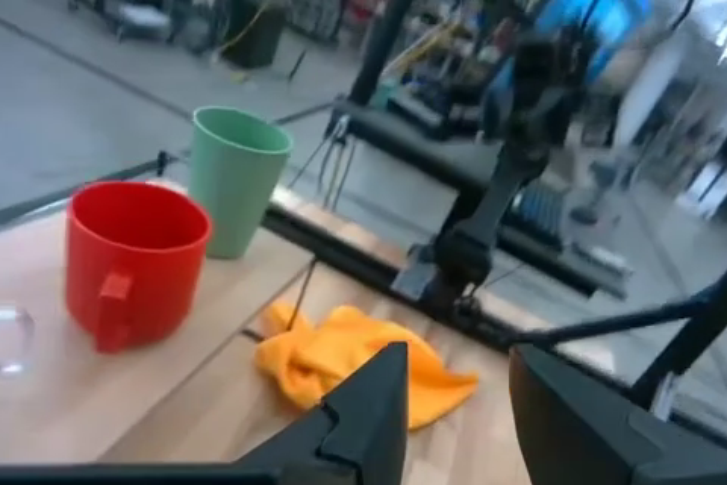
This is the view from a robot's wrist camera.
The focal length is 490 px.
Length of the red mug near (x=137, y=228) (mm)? 117 mm
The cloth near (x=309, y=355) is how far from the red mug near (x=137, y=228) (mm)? 326 mm
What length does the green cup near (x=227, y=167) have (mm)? 140 mm
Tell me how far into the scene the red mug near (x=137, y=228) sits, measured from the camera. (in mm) 363 mm
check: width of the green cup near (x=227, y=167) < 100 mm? yes
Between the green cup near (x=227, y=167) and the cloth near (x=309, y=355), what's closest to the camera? the green cup
